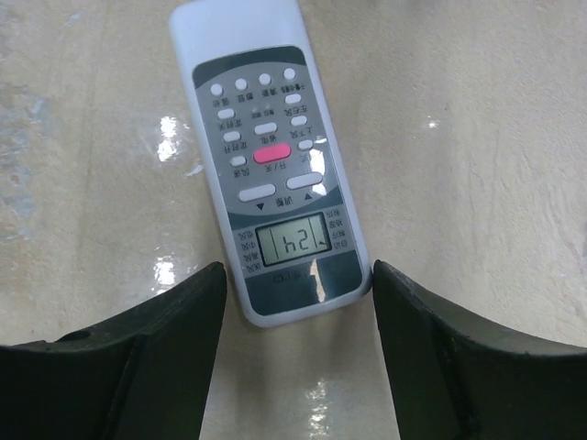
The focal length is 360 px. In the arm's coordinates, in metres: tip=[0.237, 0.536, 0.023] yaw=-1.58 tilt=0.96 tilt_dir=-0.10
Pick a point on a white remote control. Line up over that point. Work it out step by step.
White remote control: at (288, 219)
Where the gripper would land: (297, 268)
Gap right in the image ≈ -0.004 m
Gap up in the image ≈ 0.019 m
Image right, in the arm's axes = (cos(yaw), sin(yaw)) = (cos(-1.58), sin(-1.58)) = (-0.009, -1.000)
Image up, in the arm's axes = (-sin(yaw), cos(yaw)) = (1.000, -0.009)
Move = gap right · image right + gap up · image up = -0.004 · (-0.009, -1.000) + 0.019 · (1.000, -0.009) = (0.019, 0.004) m
Target = tip + move = (0.237, 0.536) + (0.019, 0.004) = (0.256, 0.540) m
Distance to move = √(0.019² + 0.004²) = 0.019 m
Lined up before the move (within 0.02 m)? 0.019 < 0.02, so yes
